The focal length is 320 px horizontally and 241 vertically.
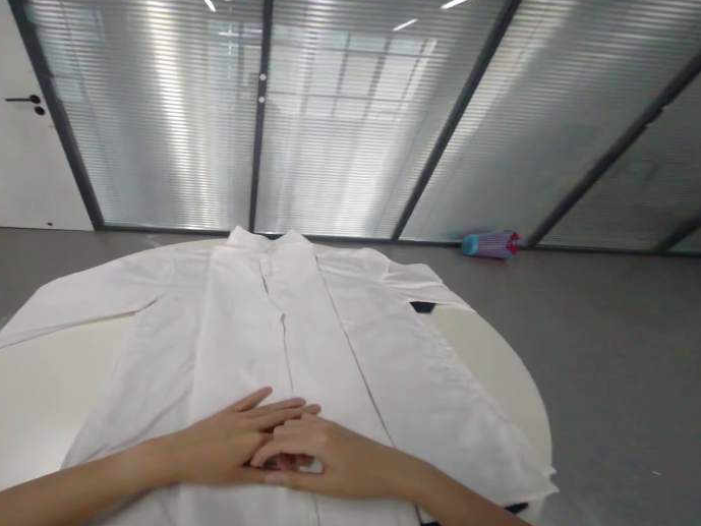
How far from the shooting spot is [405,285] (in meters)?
0.694

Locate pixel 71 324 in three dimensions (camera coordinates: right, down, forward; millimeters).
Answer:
(-431, 123, 402)

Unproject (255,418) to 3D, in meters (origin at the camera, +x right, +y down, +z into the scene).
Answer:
(-0.097, 0.217, 0.306)

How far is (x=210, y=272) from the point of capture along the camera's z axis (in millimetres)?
594

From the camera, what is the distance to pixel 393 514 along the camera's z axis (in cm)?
28.2

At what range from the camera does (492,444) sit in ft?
1.314

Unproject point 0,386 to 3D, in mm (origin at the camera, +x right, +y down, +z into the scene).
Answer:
(-432, 203, 287)

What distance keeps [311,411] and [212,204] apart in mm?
5455

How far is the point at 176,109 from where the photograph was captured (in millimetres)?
3257

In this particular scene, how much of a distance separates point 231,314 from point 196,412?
0.208 meters

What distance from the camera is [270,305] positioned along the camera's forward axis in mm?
528

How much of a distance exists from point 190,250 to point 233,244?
9.9 cm

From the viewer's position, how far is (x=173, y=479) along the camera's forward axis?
9.53 inches

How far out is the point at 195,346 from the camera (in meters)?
0.415

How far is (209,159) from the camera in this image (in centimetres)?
487.5

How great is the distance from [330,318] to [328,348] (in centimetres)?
8.6
